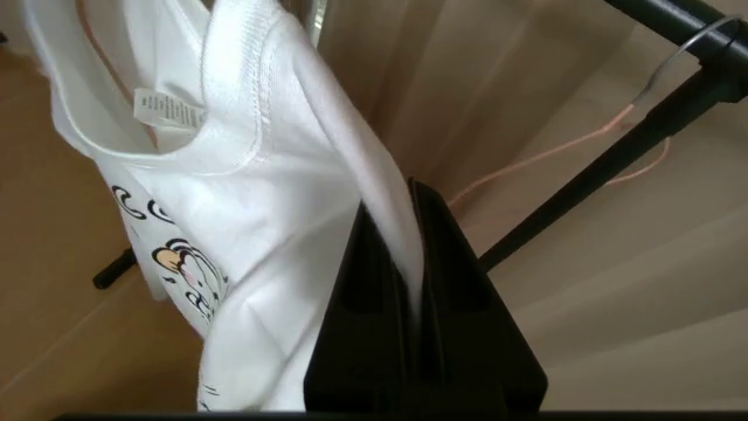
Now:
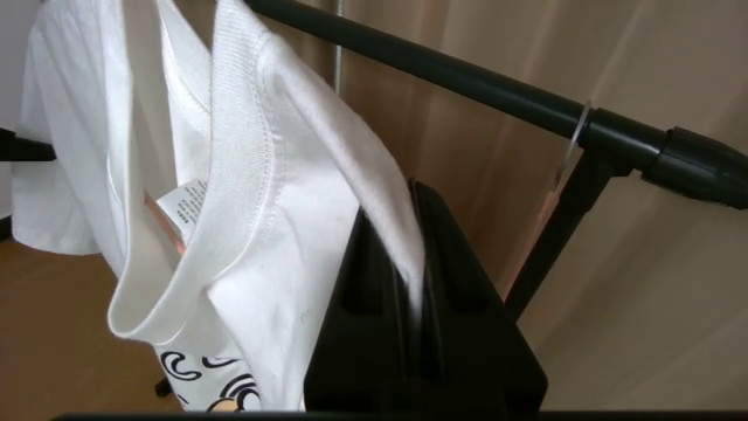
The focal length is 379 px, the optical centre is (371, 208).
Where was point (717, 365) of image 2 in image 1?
[652, 261]
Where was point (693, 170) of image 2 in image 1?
out of view
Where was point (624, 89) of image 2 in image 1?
out of view
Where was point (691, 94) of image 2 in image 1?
out of view
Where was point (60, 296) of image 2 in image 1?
out of view
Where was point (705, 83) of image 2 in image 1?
out of view
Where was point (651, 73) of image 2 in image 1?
out of view
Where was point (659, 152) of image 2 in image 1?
out of view
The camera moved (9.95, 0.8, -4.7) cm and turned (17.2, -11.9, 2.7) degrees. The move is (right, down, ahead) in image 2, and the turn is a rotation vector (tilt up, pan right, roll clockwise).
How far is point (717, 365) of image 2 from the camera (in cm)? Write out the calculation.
Match in image 1: (652, 261)
Lens distortion: small
With the camera's turn undone = (652, 261) rotated by (-17.2, 11.9, -2.7) degrees = (846, 393)
Disparity in x = 846 - 717 = 129 px
Pixels from centre = 846 - 371 = 475 px
Depth = (focal length * move right - pixels from centre * move ahead) / disparity = (379 * 9.95 - 475 * (-4.7)) / 129 = (3771.05 - (-2232.5)) / 129 = 6003.55 / 129 = 46.5 cm
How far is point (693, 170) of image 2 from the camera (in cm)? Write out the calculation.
Match in image 1: out of view, so can't triangulate
Depth by eye: about 21.5 cm
